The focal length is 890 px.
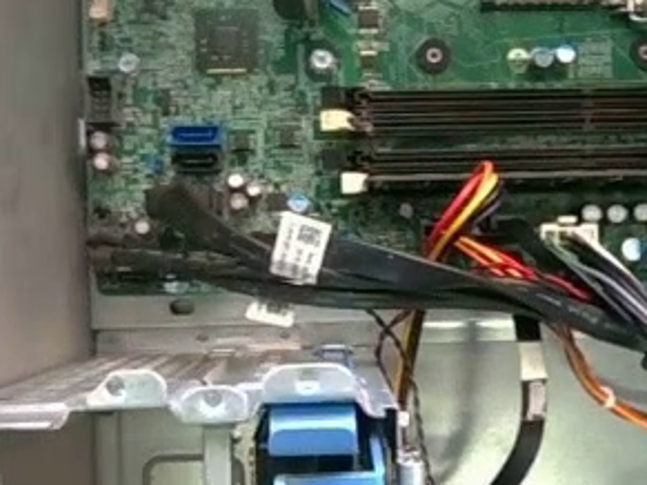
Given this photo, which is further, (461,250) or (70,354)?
(70,354)

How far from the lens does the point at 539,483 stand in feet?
1.053

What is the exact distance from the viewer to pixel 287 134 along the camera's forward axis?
0.306 metres

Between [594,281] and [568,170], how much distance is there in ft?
0.178

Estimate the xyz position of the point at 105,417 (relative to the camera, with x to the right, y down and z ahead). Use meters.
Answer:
(-0.078, 0.063, 0.318)

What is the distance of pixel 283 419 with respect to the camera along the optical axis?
0.538 ft

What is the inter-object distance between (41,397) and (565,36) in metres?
0.215

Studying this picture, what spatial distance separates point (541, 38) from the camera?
0.310 metres

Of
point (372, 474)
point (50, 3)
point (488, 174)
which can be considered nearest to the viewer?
point (372, 474)

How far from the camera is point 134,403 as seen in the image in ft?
0.537

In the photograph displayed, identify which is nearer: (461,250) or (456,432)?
(461,250)

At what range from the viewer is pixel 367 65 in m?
0.307

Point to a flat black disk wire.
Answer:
[519,461]

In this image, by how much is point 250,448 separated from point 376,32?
0.181m

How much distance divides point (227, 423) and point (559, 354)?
7.41 inches

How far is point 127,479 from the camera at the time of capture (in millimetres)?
317

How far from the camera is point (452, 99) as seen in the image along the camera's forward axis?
302 mm

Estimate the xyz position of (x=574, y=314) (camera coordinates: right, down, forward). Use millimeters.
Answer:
(72, 21, 249)
